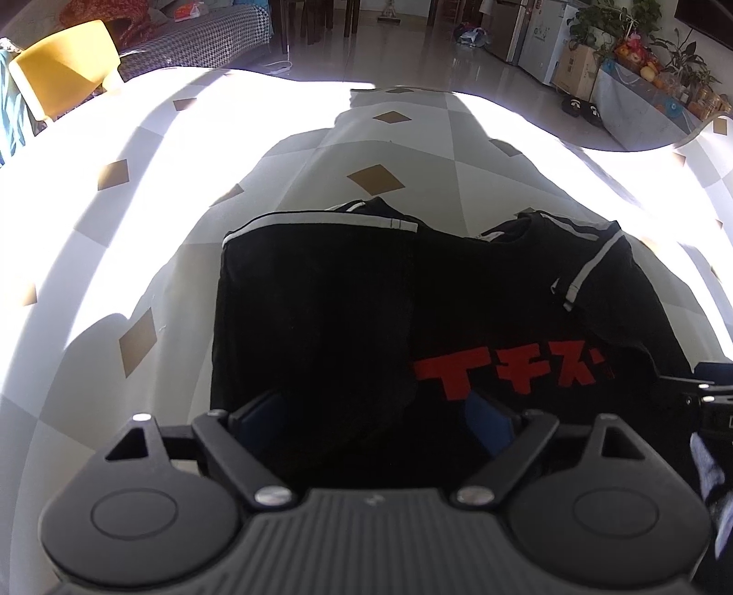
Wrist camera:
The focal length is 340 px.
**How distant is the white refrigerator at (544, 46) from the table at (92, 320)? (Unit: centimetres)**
271.5 centimetres

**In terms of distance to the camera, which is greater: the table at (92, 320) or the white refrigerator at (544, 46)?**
the white refrigerator

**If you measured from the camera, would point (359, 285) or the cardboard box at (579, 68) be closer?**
point (359, 285)

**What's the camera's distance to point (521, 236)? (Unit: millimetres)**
254 millimetres

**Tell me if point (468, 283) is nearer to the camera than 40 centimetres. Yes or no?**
yes

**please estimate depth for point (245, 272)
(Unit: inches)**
7.4 inches

